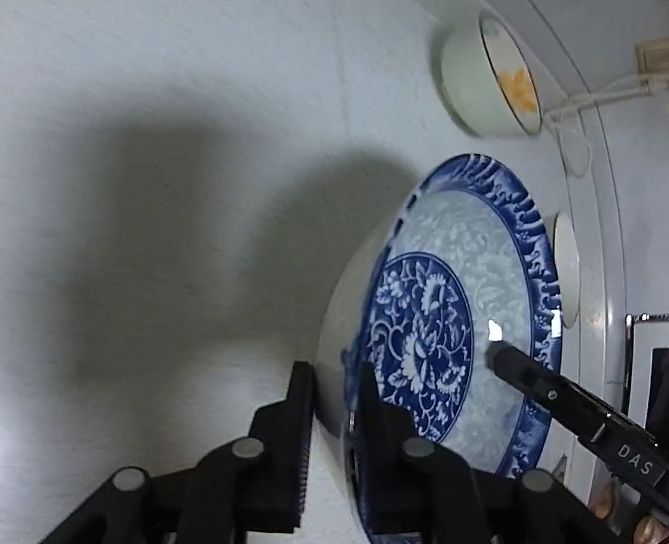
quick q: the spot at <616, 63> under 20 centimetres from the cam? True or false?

false

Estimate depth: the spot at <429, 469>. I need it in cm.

about 7.1 centimetres

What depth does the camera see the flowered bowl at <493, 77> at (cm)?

about 25.2 centimetres

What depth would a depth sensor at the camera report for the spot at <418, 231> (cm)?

about 17.3 centimetres

